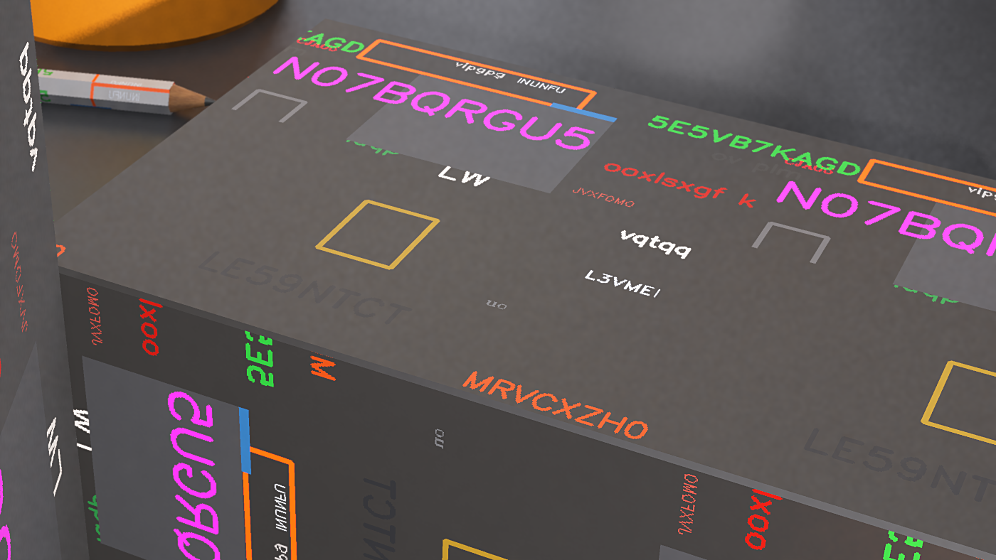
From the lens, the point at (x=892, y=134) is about 54.3 cm away.
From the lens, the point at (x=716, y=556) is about 28.0 cm away.
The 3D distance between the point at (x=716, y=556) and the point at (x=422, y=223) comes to 8.4 cm.
